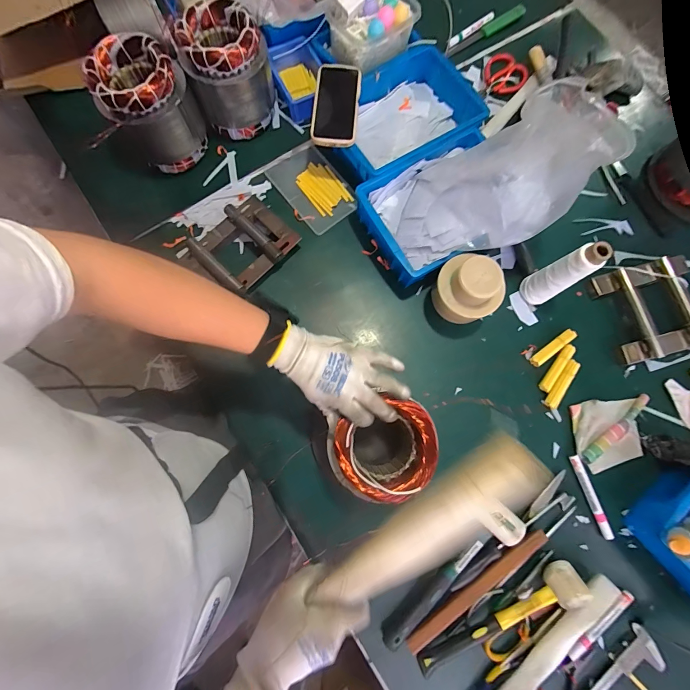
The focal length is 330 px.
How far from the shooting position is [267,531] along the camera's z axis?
503mm

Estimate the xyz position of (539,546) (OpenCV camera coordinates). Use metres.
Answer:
(0.320, 0.332, 0.548)

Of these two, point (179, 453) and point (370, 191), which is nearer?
point (179, 453)

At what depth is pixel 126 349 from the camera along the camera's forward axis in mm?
1411

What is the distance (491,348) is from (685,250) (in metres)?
0.50

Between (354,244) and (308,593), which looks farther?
(354,244)

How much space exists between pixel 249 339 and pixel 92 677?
27.2cm

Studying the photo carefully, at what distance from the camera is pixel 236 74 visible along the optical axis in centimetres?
58.2

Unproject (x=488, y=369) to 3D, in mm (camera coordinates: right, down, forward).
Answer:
(271, 46, 630)

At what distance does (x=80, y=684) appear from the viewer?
0.17m

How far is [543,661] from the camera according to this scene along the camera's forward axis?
0.51 m

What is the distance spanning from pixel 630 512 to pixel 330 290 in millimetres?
663

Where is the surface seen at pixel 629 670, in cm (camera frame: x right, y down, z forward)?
(45.2, 51.7, 52.9)

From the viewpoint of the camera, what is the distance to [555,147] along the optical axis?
1.445 feet

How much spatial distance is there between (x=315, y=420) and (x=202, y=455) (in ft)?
0.77

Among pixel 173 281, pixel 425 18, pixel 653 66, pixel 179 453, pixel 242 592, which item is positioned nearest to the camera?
pixel 173 281

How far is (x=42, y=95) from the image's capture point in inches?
28.72

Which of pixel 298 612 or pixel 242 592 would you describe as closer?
pixel 298 612

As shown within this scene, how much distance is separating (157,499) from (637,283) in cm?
86.5

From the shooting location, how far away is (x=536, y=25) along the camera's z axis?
813 millimetres

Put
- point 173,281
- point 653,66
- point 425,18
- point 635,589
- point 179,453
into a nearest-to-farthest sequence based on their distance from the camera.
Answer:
point 173,281, point 179,453, point 635,589, point 425,18, point 653,66

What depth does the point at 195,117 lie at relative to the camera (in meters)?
0.64

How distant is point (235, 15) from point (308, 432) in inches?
29.03
